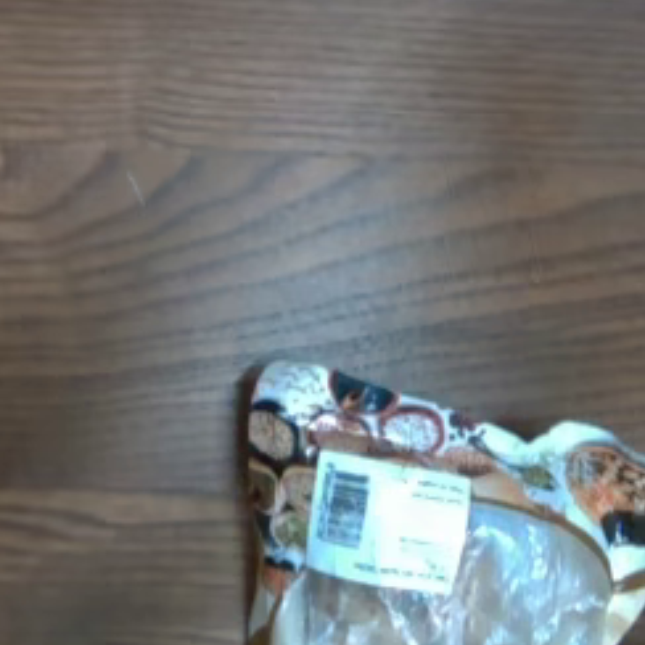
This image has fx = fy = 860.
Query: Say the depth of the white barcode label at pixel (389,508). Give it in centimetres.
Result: The white barcode label at pixel (389,508) lies at roughly 27.0 cm from the camera.
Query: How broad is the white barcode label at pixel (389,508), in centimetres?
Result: The white barcode label at pixel (389,508) measures 4.8 cm across.
